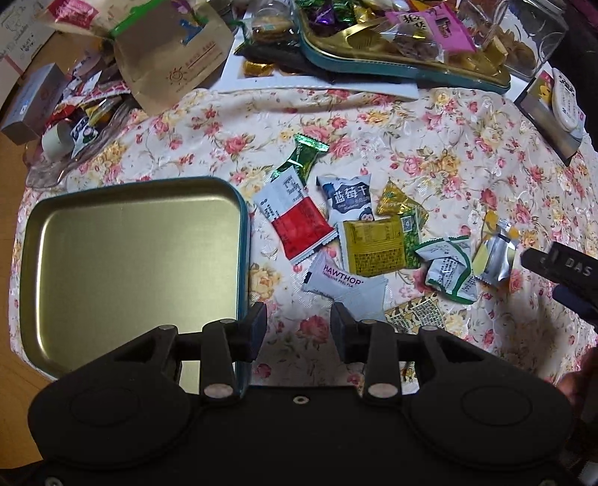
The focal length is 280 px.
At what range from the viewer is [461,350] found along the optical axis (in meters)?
0.074

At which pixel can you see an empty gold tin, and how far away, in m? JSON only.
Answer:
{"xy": [123, 261], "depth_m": 0.241}

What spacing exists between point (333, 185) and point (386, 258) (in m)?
0.075

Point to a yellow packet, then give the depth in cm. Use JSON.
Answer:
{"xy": [377, 244], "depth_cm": 22.1}

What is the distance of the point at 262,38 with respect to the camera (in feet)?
0.862

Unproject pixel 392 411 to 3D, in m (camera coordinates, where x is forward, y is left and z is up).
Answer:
(0.053, -0.021, -0.038)

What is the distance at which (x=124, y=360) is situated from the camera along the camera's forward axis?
0.068 m

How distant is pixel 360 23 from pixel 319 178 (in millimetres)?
191

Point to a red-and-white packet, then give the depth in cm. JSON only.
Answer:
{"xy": [295, 221], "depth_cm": 22.9}

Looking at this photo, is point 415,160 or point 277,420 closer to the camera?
point 277,420

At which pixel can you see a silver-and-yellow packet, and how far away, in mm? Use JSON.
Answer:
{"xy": [495, 254], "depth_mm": 219}

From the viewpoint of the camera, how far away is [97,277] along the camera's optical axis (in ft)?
0.779

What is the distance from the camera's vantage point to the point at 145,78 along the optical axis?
0.780 feet

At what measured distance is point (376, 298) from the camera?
20.0cm

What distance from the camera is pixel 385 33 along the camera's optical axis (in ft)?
0.687

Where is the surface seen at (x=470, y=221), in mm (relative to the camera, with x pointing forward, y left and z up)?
(238, -166, 22)

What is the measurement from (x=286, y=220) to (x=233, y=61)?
22.1 centimetres

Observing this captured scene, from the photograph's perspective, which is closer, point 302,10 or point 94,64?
point 302,10

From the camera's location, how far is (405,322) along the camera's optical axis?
0.206 meters

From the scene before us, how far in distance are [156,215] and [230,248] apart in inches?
3.48

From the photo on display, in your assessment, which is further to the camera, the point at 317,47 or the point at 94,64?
the point at 94,64

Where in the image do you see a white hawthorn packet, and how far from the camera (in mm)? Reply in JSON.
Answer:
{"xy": [344, 284], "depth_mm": 216}

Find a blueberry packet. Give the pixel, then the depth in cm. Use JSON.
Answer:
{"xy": [348, 196], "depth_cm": 22.8}
